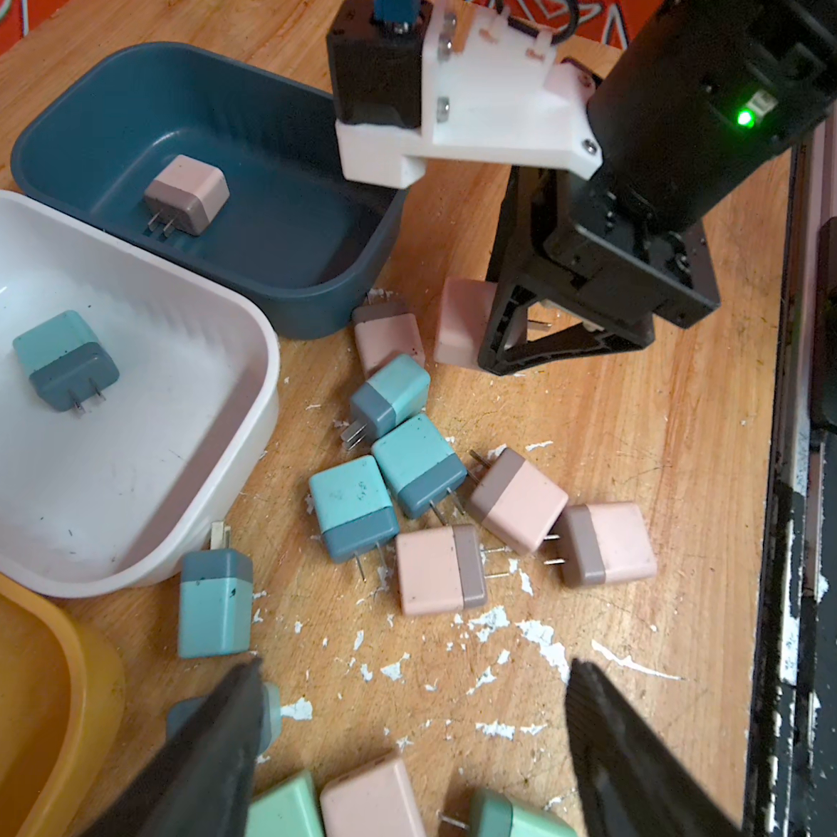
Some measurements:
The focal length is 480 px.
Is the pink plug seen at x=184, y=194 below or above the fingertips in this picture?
above
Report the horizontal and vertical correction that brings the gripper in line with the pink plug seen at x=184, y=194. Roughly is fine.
16 centimeters to the left, 6 centimeters up
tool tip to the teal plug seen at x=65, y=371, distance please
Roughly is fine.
29 centimeters
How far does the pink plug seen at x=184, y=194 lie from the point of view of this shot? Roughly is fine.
35 centimeters
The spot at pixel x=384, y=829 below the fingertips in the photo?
yes
